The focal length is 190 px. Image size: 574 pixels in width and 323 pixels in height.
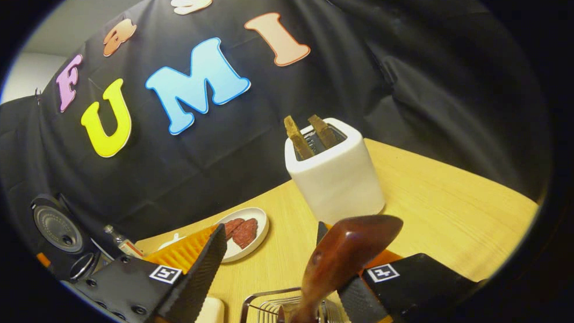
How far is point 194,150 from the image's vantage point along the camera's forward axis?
0.611 meters

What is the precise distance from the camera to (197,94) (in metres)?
0.569

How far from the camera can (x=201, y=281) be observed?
7.2cm

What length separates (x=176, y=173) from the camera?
61.4 cm

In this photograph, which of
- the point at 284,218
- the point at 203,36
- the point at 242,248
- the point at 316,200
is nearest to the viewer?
the point at 316,200

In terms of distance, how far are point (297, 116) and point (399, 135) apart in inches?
17.08

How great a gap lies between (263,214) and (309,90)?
519mm

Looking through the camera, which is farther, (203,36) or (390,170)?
(203,36)

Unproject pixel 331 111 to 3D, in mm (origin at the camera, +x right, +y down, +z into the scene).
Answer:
(176, -219, 685)

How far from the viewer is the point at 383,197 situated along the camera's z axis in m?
0.284

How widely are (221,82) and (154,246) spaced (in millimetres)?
770

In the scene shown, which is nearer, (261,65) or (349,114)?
(261,65)

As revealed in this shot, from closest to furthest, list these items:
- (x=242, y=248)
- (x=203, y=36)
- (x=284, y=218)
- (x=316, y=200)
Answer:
(x=316, y=200) → (x=242, y=248) → (x=284, y=218) → (x=203, y=36)

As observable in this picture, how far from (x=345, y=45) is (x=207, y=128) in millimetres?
672

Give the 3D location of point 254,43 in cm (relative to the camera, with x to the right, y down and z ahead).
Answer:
(-11.6, -51.4, 57.6)

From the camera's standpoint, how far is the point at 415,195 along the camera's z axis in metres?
0.269

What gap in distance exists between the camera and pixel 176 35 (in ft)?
1.617

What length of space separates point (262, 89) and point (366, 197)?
1.780 ft

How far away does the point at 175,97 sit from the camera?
555 millimetres

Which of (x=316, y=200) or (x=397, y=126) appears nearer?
(x=316, y=200)

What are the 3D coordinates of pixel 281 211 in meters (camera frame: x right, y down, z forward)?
(-0.012, 0.143, 0.450)

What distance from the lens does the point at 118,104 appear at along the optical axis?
18.91 inches

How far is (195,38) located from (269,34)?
0.304m
